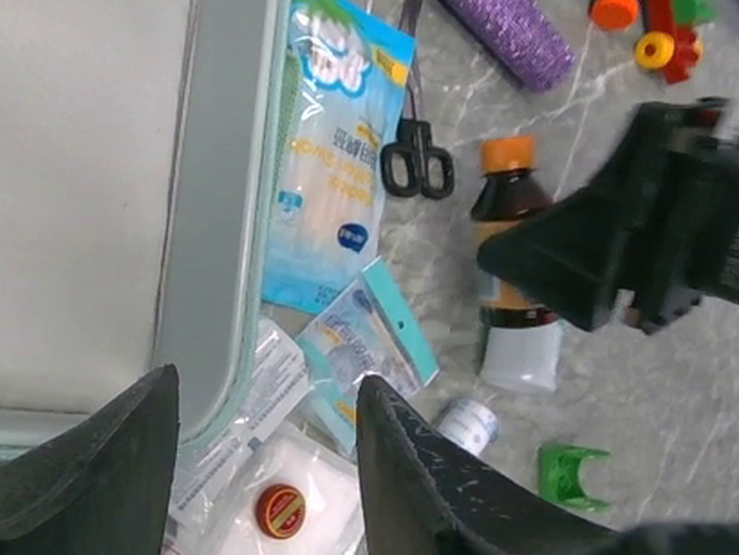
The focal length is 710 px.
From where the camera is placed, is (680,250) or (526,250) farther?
(526,250)

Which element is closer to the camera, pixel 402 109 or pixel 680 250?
pixel 680 250

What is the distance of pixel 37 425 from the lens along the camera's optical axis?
9.40 inches

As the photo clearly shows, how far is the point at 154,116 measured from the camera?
32.8cm

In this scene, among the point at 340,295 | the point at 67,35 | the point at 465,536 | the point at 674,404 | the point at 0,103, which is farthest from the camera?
the point at 674,404

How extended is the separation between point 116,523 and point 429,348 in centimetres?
34.6

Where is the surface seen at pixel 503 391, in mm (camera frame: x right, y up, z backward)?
(88, -76, -480)

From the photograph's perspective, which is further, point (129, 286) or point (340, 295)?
point (340, 295)

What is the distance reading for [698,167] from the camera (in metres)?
0.304

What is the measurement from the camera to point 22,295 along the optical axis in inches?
11.22

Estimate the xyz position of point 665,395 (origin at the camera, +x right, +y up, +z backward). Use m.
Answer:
(0.245, -0.098, -0.611)

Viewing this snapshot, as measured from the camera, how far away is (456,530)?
0.070 metres

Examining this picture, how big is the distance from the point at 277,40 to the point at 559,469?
1.171 feet

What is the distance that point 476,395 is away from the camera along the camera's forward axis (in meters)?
0.464

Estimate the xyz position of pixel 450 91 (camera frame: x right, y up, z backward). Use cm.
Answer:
(5.1, 11.9, -46.7)

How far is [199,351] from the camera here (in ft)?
0.926

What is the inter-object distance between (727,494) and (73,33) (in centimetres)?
66.2

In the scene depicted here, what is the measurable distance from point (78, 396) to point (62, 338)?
26mm

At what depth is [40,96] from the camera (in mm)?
295

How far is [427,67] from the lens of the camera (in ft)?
1.491

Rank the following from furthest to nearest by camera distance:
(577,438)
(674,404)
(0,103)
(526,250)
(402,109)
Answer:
(674,404) > (577,438) > (402,109) > (526,250) > (0,103)

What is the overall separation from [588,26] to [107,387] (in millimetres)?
460

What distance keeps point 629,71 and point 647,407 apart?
0.901ft
